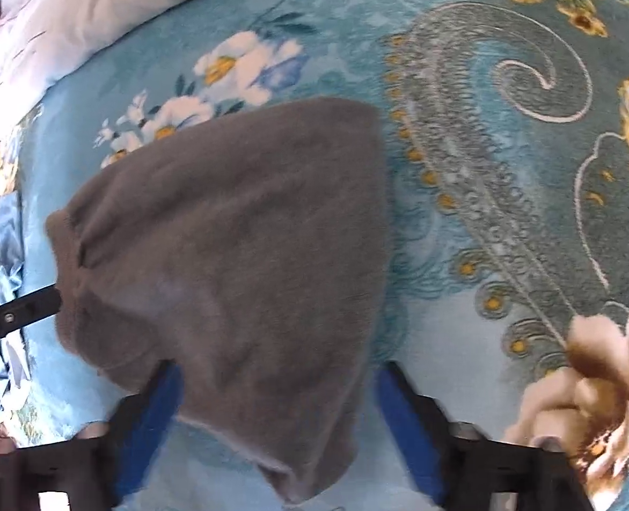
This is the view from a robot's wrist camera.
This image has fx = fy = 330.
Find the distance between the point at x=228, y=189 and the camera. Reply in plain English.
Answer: Approximately 160 mm.
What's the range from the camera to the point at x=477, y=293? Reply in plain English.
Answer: Roughly 172 mm from the viewpoint.
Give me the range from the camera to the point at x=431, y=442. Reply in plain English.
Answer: About 69 mm from the camera.
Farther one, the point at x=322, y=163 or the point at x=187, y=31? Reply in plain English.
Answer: The point at x=187, y=31, it's more distant.
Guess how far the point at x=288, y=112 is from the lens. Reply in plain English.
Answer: About 153 mm.
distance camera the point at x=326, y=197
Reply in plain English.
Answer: It's about 157 mm away.
